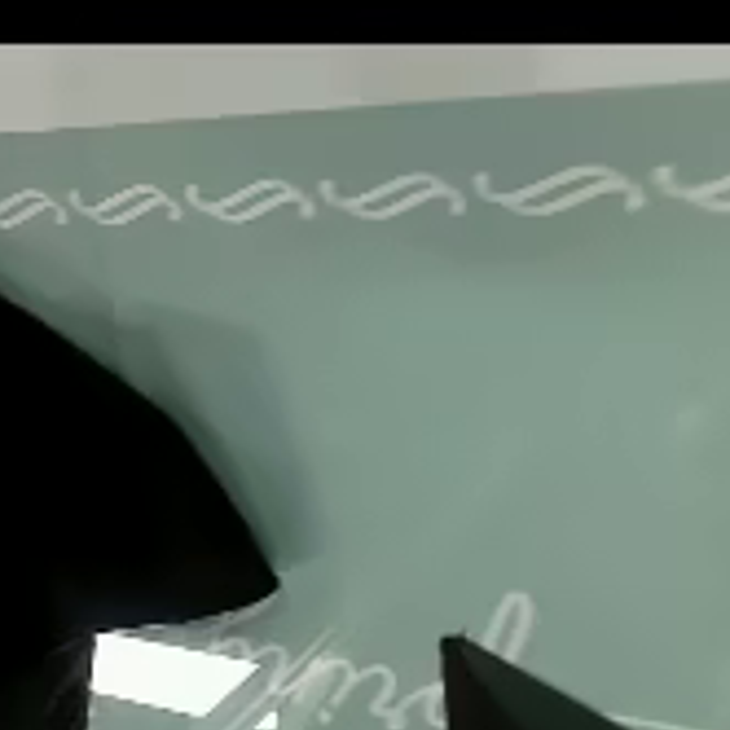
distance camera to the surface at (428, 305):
229 millimeters
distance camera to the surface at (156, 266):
252 millimeters
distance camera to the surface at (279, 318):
243 millimeters
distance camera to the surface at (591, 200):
214 millimeters
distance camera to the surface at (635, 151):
210 millimeters
